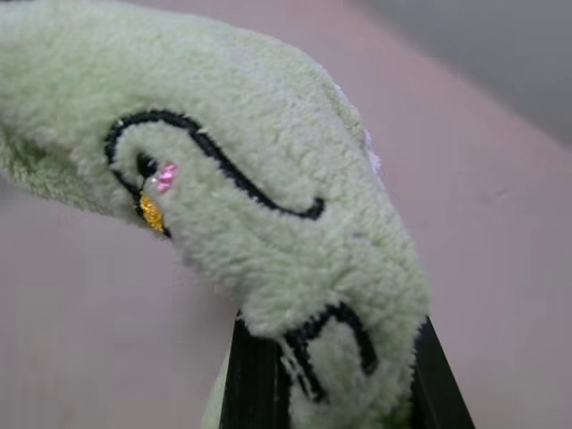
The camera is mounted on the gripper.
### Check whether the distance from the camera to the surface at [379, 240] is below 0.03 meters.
no

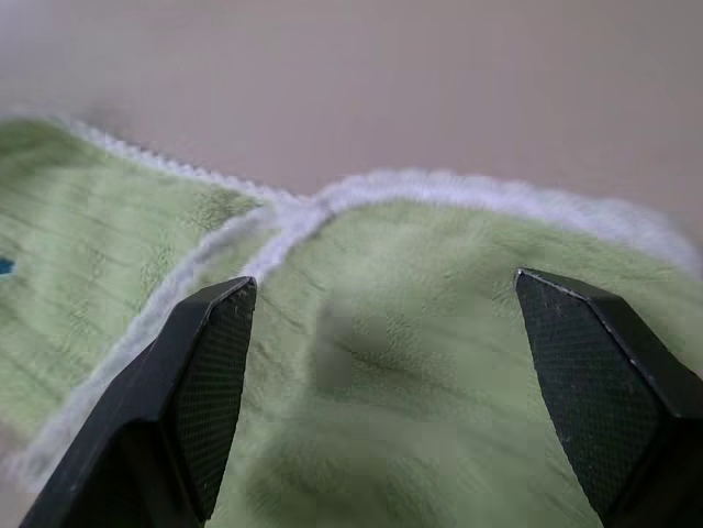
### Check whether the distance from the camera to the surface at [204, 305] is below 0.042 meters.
no

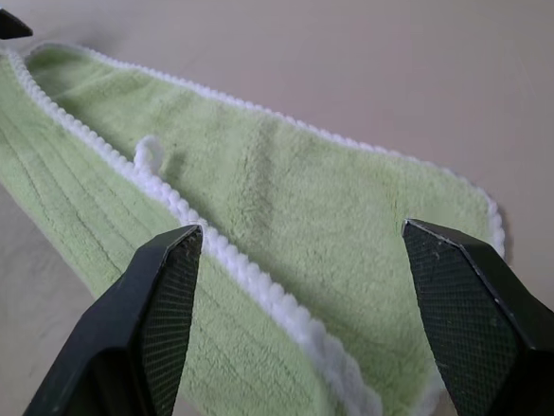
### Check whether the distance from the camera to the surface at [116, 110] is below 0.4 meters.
yes

